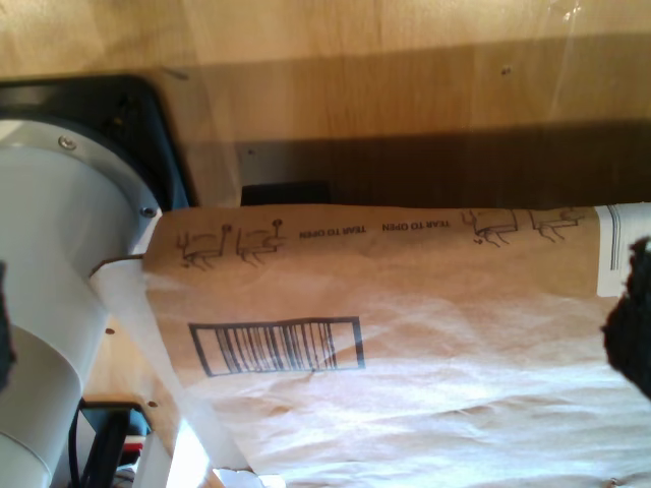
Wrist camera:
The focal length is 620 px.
[INFO] viewer distance to pixel 601,430: 37.9 cm
[INFO] viewer distance to pixel 175,304: 26.6 cm
[INFO] viewer distance to pixel 231,142: 32.6 cm
